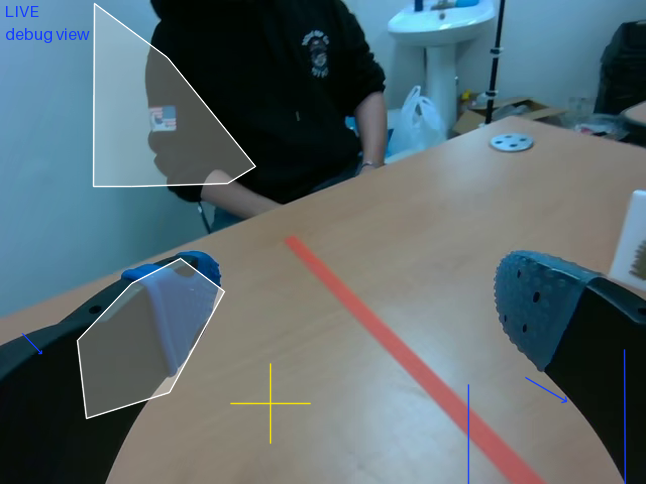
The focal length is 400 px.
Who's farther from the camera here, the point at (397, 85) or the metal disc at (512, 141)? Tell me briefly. Probably the point at (397, 85).
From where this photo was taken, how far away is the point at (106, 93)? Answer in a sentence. I'd say 82.8 cm.
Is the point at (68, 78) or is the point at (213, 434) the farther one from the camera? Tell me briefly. The point at (68, 78).
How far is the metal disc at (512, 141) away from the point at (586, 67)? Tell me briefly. ~199.2 cm
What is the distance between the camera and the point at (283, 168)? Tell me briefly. Depth: 87.1 cm.
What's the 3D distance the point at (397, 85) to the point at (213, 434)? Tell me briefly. Roughly 236.5 cm in a straight line.
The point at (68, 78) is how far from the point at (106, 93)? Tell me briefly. Roughly 7.3 cm in a straight line.
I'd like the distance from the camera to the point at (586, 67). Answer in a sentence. I'd say 218.5 cm.
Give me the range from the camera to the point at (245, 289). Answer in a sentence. It's about 50.0 cm away.
